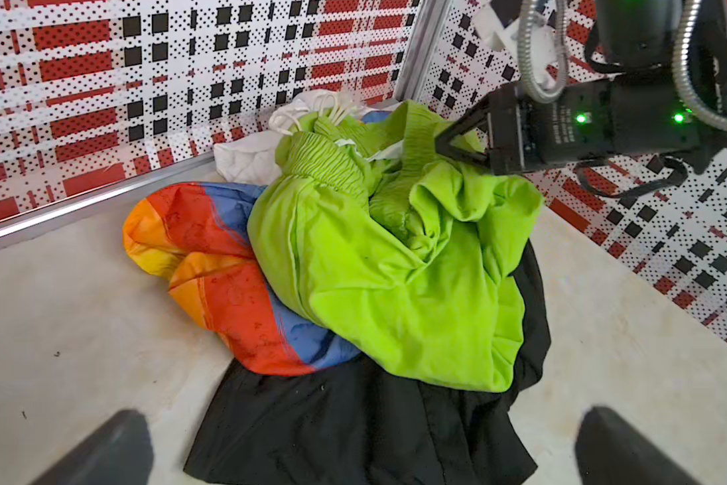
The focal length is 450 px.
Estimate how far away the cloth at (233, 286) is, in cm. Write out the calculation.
Physical size ≈ 20.3 cm
Opposite edges: (174, 185), (285, 375)
Size in the image = √((285 − 174)² + (375 − 185)²) = 220 px
Distance from the camera = focal length × physical size ÷ size in the image = 450 × 20.3 ÷ 220 = 41.5 cm
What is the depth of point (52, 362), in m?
0.374
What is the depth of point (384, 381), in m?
0.419
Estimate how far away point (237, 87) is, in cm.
62.5
